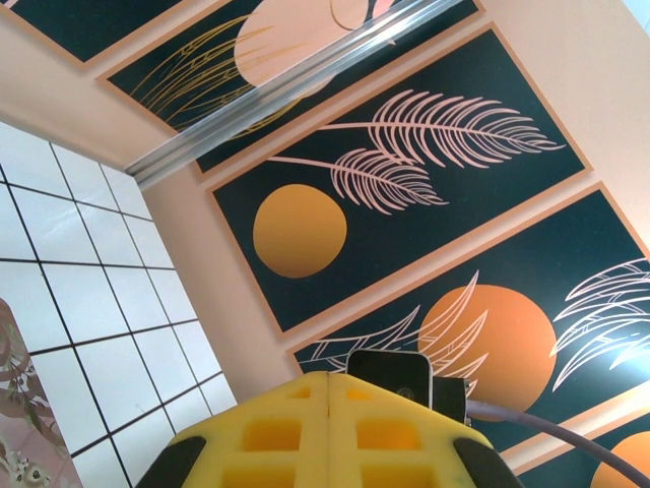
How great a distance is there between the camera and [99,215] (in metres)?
0.585

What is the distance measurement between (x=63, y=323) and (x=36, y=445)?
0.208 m

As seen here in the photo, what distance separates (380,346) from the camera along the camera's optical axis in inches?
28.16

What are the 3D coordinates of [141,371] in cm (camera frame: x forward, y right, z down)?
(50.0, -22.7, 15.7)

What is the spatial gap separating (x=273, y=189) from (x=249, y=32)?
0.272m

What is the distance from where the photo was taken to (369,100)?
75.7 centimetres

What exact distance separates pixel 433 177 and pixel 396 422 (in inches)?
27.44

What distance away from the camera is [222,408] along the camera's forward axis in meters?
0.632

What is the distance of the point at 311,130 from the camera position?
77.1cm

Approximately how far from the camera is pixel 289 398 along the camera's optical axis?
0.258 ft

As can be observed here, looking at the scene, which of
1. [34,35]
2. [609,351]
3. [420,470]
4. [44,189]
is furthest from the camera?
[609,351]

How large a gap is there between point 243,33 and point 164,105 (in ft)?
0.597

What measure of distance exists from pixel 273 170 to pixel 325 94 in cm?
17.7

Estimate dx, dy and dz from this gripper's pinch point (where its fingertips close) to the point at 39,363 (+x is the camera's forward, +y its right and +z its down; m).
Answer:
(0.278, -0.266, 0.075)

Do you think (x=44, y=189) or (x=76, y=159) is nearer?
(x=44, y=189)

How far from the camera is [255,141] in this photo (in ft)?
2.584

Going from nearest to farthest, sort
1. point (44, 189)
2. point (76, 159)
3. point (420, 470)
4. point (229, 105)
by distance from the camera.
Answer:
point (420, 470) → point (44, 189) → point (76, 159) → point (229, 105)

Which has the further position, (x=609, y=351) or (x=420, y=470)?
(x=609, y=351)

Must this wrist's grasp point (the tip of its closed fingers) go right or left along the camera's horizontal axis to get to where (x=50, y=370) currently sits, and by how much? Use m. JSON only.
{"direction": "left", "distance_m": 0.261}

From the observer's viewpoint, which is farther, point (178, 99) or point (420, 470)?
point (178, 99)

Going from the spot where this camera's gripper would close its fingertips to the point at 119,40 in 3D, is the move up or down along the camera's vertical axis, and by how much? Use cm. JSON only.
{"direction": "up", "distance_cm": 30.1}

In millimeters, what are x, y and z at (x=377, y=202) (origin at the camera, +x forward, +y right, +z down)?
(739, 100, -80)

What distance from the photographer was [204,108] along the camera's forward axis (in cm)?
74.0

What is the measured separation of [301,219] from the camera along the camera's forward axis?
0.760 meters

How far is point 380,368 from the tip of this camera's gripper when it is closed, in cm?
11.7

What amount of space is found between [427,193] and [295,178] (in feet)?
0.812

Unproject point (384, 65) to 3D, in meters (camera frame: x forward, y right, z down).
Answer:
(0.757, 0.116, -0.342)
